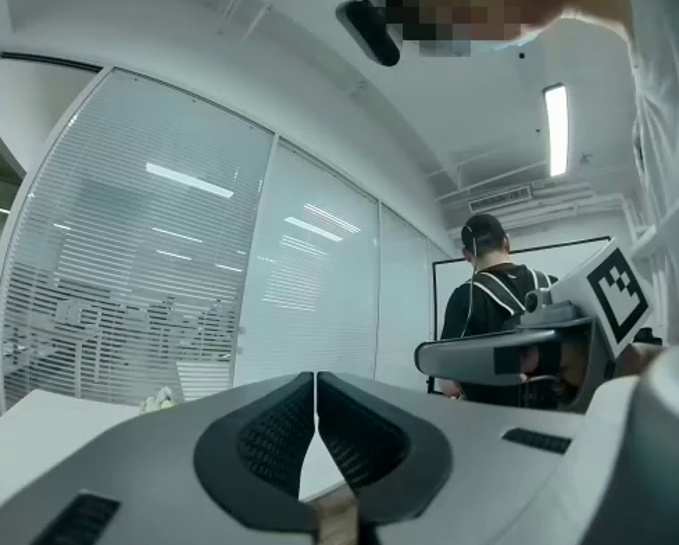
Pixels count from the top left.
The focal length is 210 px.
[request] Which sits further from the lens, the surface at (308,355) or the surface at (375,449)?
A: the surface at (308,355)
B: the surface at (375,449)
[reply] A: the surface at (308,355)
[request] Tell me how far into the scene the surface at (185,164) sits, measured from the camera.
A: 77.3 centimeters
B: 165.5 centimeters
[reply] A: 77.3 centimeters
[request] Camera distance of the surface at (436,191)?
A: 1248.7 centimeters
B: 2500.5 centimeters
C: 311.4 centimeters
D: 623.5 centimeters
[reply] C: 311.4 centimeters
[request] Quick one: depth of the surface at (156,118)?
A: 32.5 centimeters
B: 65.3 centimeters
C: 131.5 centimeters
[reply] B: 65.3 centimeters
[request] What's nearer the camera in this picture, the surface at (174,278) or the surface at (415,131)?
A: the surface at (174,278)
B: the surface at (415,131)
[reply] A: the surface at (174,278)
